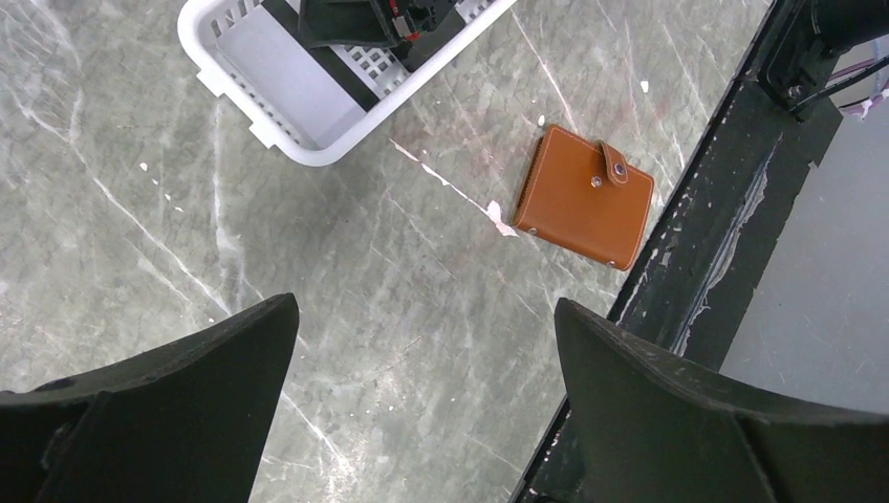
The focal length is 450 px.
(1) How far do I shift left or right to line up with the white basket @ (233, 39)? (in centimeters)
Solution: I'd say 12.0cm to the left.
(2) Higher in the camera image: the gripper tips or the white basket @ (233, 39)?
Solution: The white basket @ (233, 39) is higher in the camera image.
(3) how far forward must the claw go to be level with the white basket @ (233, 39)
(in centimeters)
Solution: It's 18.5cm.
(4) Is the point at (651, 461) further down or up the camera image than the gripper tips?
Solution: The point at (651, 461) is further down in the camera image.
